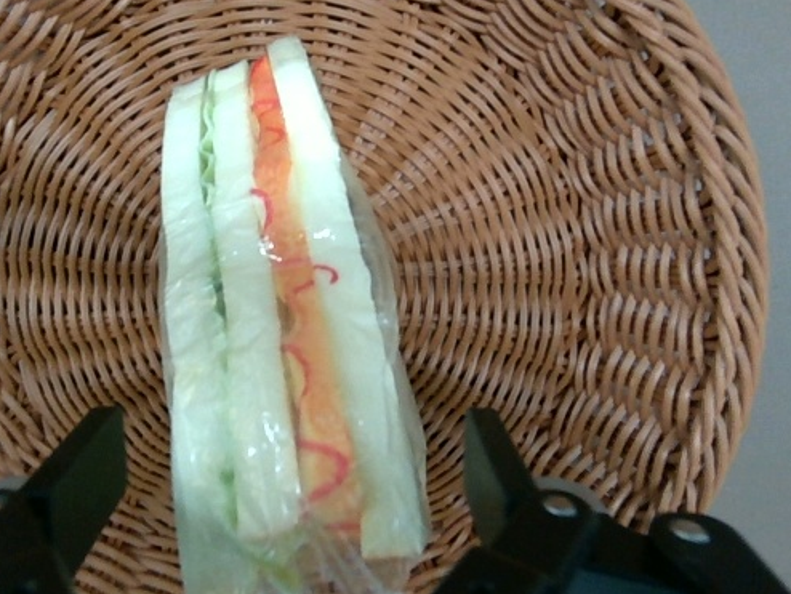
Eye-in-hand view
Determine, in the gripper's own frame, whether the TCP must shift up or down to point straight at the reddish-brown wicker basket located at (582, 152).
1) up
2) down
1
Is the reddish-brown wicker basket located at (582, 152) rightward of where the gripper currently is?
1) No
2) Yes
2
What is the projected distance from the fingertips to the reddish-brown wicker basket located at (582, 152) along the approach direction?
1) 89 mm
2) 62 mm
2
